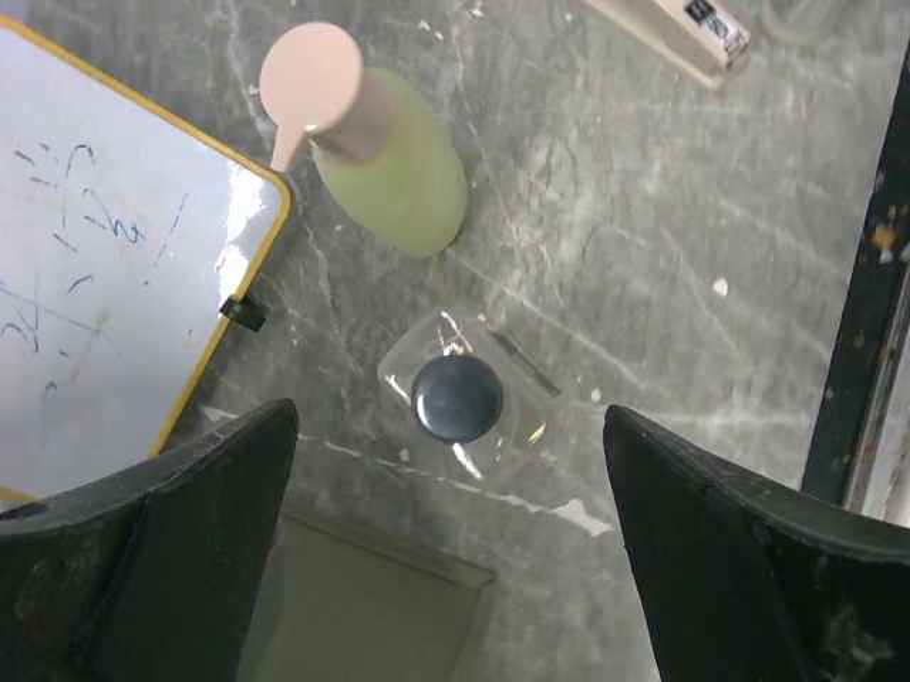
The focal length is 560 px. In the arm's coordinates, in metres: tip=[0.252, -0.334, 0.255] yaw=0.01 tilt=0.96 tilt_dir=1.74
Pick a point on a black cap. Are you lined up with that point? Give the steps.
Black cap: at (457, 391)
Going straight down, the gripper lands at: (497, 405)
Error right in the picture: about -0.015 m
Error up in the picture: about 0.005 m
Picture right, in the arm's axes = (cos(yaw), sin(yaw)) = (cos(0.01), sin(0.01)) = (1.000, 0.010)
Picture up, in the arm's axes = (-sin(yaw), cos(yaw)) = (-0.010, 1.000)
Move = error right * picture right + error up * picture up = -0.015 * (1.000, 0.010) + 0.005 * (-0.010, 1.000) = (-0.015, 0.005) m
Goal = tip + move = (0.252, -0.334) + (-0.015, 0.005) = (0.237, -0.329) m
Length of the move = sqrt((-0.015)^2 + 0.005^2) = 0.016 m
Lined up (within 0.02 m)? 0.016 < 0.02, so yes
